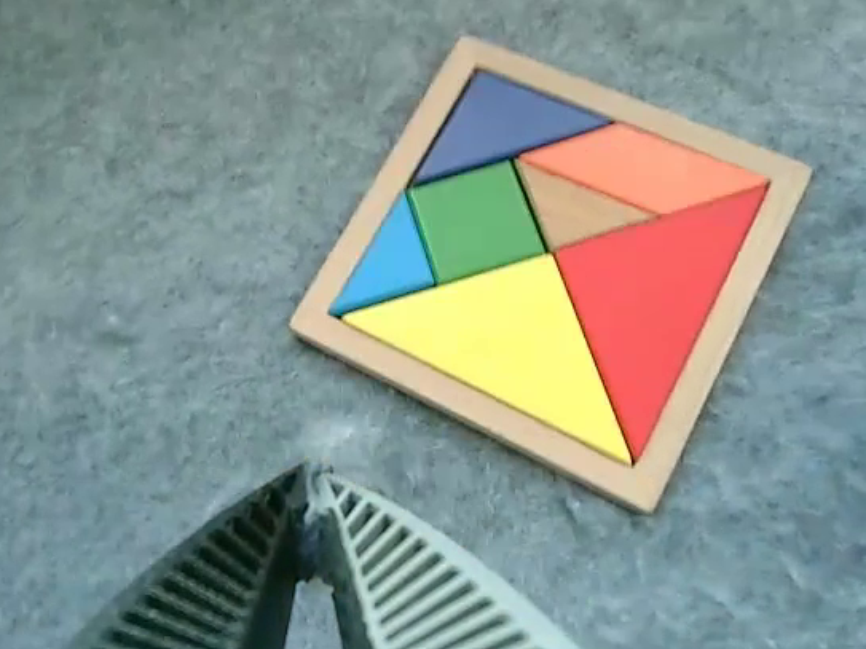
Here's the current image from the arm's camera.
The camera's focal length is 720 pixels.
Q: Is the square wooden tray at (471, 404) or the green square at (474, 220) wider in reality?
A: square wooden tray
Q: Consider the square wooden tray at (471, 404). Is the big red triangle at (657, 314) to its right or its left in the image?
A: right
Q: Horizontally in the image, is the light blue triangle at (389, 260) on the left or the right of the big red triangle at (657, 314)?
A: left
Q: Seen from the wrist camera, is moving the big red triangle at (657, 314) toward the big yellow triangle at (501, 342) a move to the right or to the left?
A: left
